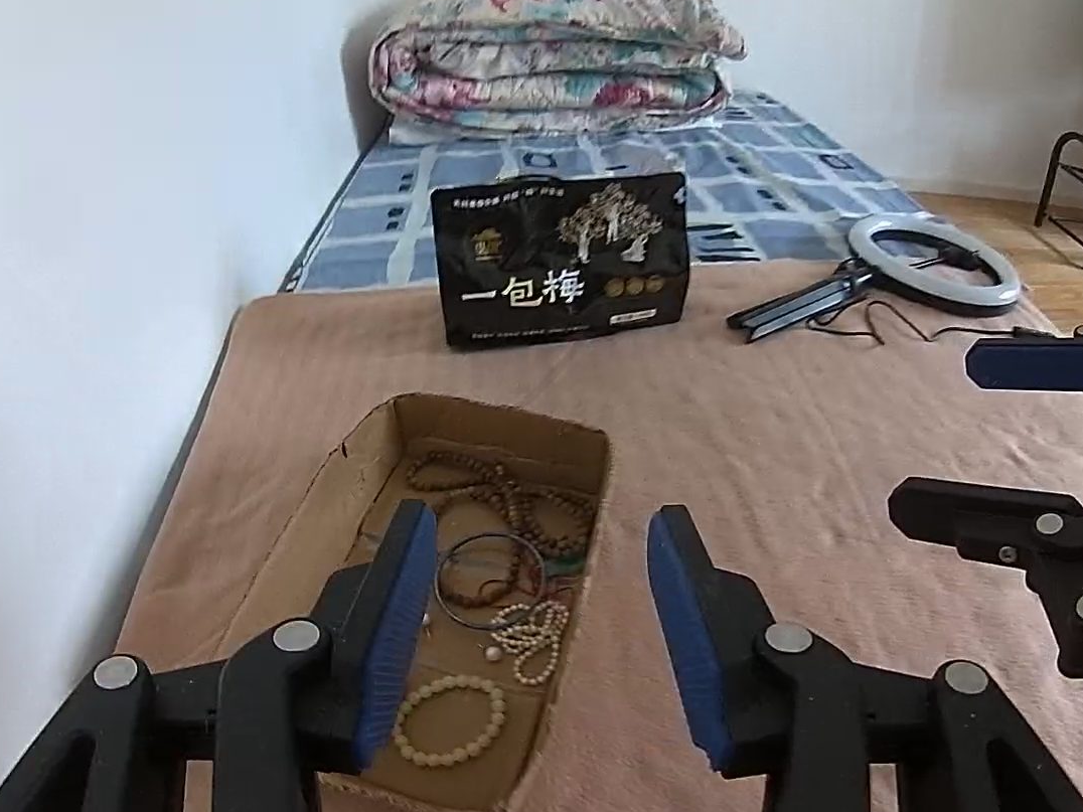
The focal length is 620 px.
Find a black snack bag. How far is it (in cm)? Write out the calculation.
Pixel: (560, 264)
Edge pixels: (437, 269), (688, 245)
Apparent span = √((688 - 437)² + (269 - 245)²) = 252 px
True span ≈ 23.1 cm
Distance from the camera = focal length × true span / apparent span = 620 × 23.1 / 252 = 56.8 cm
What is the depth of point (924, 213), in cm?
86.2
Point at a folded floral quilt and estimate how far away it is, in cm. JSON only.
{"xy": [551, 54], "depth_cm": 107.7}
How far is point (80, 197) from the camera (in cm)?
35.5
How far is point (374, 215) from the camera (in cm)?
88.6
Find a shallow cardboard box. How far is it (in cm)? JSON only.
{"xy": [334, 490], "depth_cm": 38.0}
